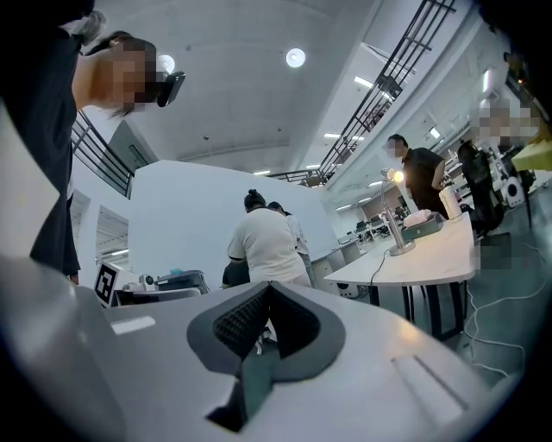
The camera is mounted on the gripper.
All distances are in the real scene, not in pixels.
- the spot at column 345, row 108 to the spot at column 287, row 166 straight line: 4.4 metres
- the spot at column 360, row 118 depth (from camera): 2.7 metres
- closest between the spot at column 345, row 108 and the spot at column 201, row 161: the spot at column 345, row 108
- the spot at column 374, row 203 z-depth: 6.3 metres
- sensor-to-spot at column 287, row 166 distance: 7.6 metres
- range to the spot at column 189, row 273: 1.3 metres
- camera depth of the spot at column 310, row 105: 3.9 metres
